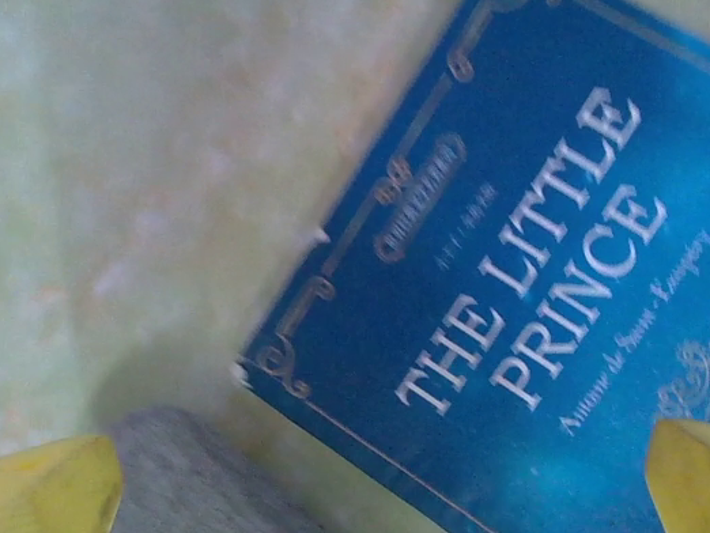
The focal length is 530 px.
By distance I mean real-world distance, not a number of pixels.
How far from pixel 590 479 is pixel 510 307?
5.0 centimetres

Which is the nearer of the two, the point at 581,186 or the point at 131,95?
the point at 581,186

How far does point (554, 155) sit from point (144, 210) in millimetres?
127

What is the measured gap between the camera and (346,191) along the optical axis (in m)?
0.149

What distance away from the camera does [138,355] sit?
0.174 meters

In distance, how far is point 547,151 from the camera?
0.456ft

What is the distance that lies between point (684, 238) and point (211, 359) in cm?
14.0

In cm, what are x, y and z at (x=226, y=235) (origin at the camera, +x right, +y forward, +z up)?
(-4.1, 16.9, 1.0)

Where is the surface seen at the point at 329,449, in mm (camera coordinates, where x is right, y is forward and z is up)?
(-7, 154, -52)

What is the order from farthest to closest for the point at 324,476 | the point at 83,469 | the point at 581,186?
1. the point at 324,476
2. the point at 581,186
3. the point at 83,469

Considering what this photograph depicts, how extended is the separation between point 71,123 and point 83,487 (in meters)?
0.135

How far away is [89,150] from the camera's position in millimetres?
178

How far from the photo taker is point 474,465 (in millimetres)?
146

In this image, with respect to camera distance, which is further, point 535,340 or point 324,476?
point 324,476

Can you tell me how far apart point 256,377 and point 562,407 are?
0.085 m

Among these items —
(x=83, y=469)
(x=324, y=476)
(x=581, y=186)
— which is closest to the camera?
(x=83, y=469)

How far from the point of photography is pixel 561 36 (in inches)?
5.40

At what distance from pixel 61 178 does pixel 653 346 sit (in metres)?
0.189

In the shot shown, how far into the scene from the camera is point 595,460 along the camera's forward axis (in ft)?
0.460

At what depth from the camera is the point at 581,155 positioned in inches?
5.41

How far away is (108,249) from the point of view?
17.6 cm

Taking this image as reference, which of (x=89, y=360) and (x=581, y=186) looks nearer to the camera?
(x=581, y=186)

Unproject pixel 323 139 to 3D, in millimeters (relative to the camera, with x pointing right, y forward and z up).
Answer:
(-10, 164, 40)
